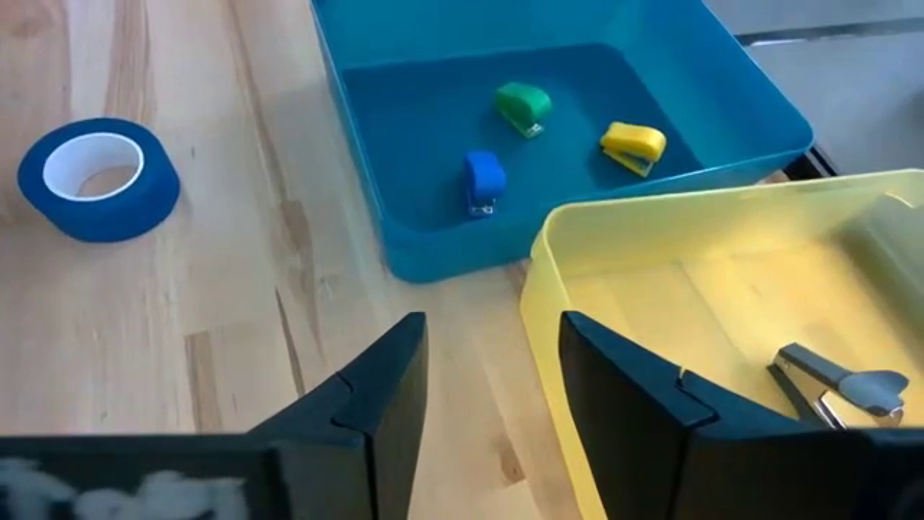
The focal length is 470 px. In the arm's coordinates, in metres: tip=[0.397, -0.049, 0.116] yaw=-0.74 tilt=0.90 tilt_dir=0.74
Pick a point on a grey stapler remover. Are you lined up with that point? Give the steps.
Grey stapler remover: pixel (836, 389)
Going straight down, the gripper lands at: (450, 438)
Offset right in the picture ≈ 0.182 m
Offset up in the picture ≈ 0.021 m
Picture right, in the arm's axes = (cos(yaw), sin(yaw)) = (cos(-0.74), sin(-0.74)) = (0.738, -0.674)
Picture up, in the arm's axes = (-sin(yaw), cos(yaw)) = (0.674, 0.738)
Move = offset right * picture right + offset up * picture up = 0.182 * (0.738, -0.674) + 0.021 * (0.674, 0.738) = (0.148, -0.107) m
Goal = tip + move = (0.397, -0.049) + (0.148, -0.107) = (0.545, -0.156) m
Length of the move = sqrt(0.148^2 + (-0.107)^2) = 0.183 m
Lined up (within 0.02 m)? 0.183 >= 0.02, so no
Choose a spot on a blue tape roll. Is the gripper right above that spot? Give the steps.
Blue tape roll: pixel (98, 176)
Going straight down, the gripper lands at: (450, 438)
Offset right in the picture ≈ -0.193 m
Offset up in the picture ≈ 0.124 m
Picture right, in the arm's axes = (cos(yaw), sin(yaw)) = (cos(-0.74), sin(-0.74)) = (0.738, -0.674)
Picture up, in the arm's axes = (-sin(yaw), cos(yaw)) = (0.674, 0.738)
Move = offset right * picture right + offset up * picture up = -0.193 * (0.738, -0.674) + 0.124 * (0.674, 0.738) = (-0.059, 0.222) m
Goal = tip + move = (0.397, -0.049) + (-0.059, 0.222) = (0.338, 0.173) m
Length of the move = sqrt((-0.059)^2 + 0.222^2) = 0.230 m
Lined up (within 0.02 m)? 0.230 >= 0.02, so no
